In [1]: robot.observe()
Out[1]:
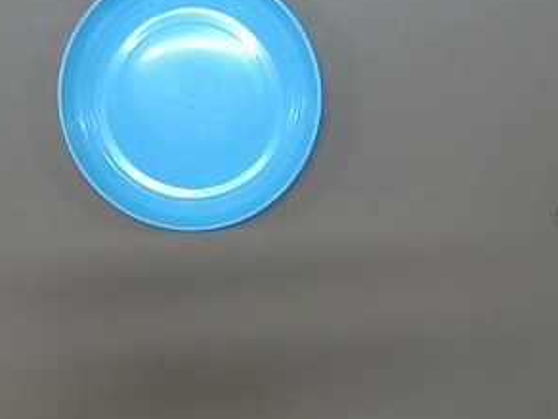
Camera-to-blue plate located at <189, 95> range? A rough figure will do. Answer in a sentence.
The blue plate located at <189, 95> has a depth from the camera of 569 millimetres.
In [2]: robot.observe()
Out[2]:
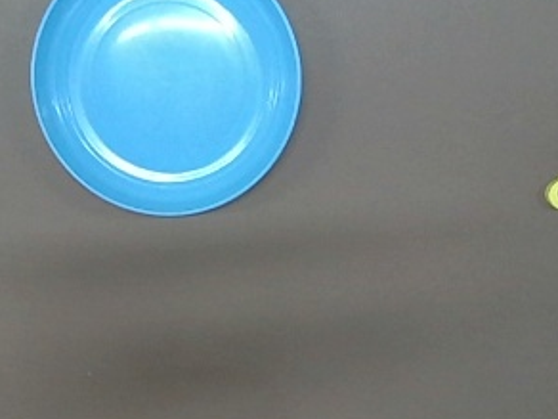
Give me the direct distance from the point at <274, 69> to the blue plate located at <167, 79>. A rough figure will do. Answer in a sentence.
From the point at <274, 69> to the blue plate located at <167, 79> it is 80 millimetres.
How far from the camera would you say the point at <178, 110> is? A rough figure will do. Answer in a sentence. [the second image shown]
Measured from the camera, the point at <178, 110> is 559 millimetres away.
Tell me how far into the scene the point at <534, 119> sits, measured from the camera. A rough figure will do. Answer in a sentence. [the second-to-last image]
The distance between the lens and the point at <534, 119> is 598 millimetres.
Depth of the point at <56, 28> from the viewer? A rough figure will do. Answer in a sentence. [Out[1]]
The point at <56, 28> sits 561 millimetres from the camera.
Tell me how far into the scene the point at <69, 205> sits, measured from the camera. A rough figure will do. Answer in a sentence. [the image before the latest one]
The point at <69, 205> has a depth from the camera of 583 millimetres.
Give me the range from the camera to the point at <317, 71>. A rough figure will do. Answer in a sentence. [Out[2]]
The point at <317, 71> has a depth from the camera of 571 millimetres.
